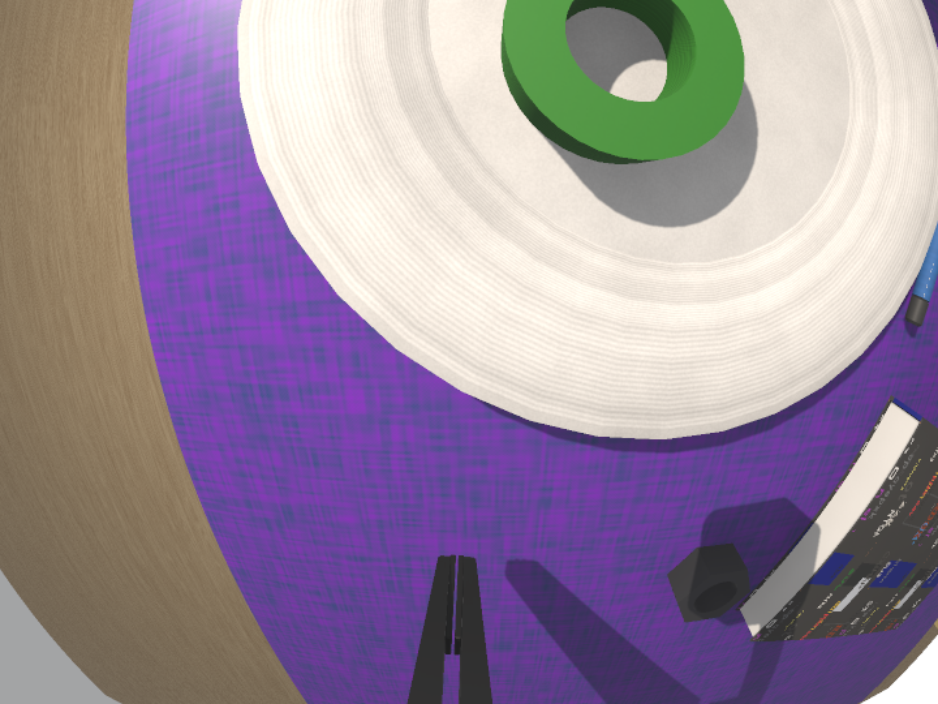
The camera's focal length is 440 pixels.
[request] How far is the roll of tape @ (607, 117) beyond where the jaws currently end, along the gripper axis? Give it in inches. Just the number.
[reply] 0.4
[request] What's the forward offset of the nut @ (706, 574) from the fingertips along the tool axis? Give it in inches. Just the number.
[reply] 0.5
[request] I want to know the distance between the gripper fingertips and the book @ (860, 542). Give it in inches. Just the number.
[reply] 7.1
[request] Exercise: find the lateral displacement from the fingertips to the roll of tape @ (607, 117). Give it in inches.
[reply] right by 1.3
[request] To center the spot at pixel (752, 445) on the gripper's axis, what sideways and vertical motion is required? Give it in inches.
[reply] right by 4.3, then up by 0.8
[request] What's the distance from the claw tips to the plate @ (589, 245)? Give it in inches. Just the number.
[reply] 3.9
